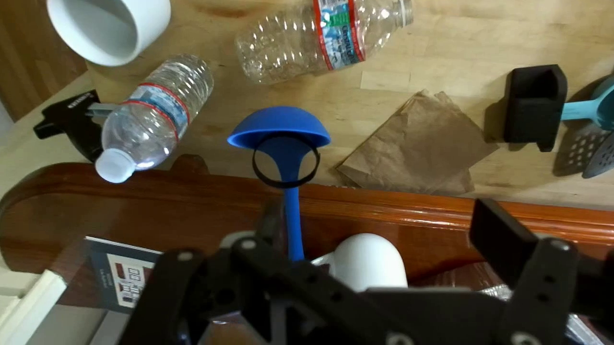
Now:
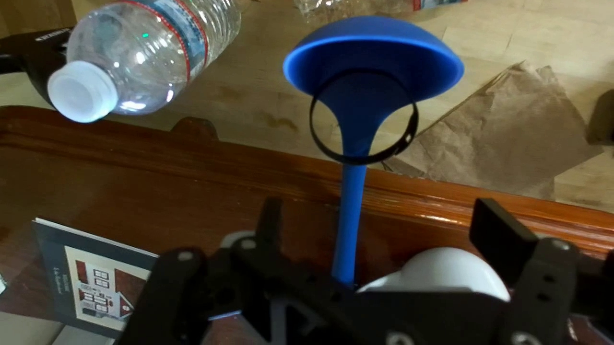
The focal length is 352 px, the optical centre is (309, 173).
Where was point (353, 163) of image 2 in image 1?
[288, 187]
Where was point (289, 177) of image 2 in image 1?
[253, 196]
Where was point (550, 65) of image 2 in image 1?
[443, 90]
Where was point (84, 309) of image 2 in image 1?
[124, 298]
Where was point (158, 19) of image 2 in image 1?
[153, 110]
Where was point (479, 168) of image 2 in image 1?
[410, 167]
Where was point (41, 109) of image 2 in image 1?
[82, 164]
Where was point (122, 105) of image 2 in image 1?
[138, 166]
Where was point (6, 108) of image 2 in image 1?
[59, 165]
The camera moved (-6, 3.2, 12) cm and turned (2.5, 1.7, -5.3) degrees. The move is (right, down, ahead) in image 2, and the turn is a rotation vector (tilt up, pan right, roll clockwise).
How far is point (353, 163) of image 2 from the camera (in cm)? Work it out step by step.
Same point in image 1: (288, 187)
Lens distortion: small
Without the rotation = (288, 187) rotated by (-2.5, -1.7, 5.3) degrees = (276, 200)
Disparity in x = 276 − 353 = -77 px
Pixels from centre = 276 − 309 = -33 px
Depth = (focal length × move right − pixels from centre × move ahead) / disparity = (352 × (-6) − (-33) × 12) / (-77) = (-2112 − (-396)) / (-77) = -1716 / (-77) = 22.3 cm
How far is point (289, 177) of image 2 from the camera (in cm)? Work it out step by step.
Same point in image 1: (253, 196)
Lens distortion: small
Without the rotation = (253, 196) rotated by (-2.5, -1.7, 5.3) degrees = (239, 206)
Disparity in x = 239 − 289 = -50 px
Pixels from centre = 239 − 309 = -70 px
Depth = (focal length × move right − pixels from centre × move ahead) / disparity = (352 × (-6) − (-70) × 12) / (-50) = (-2112 − (-840)) / (-50) = -1272 / (-50) = 25.4 cm
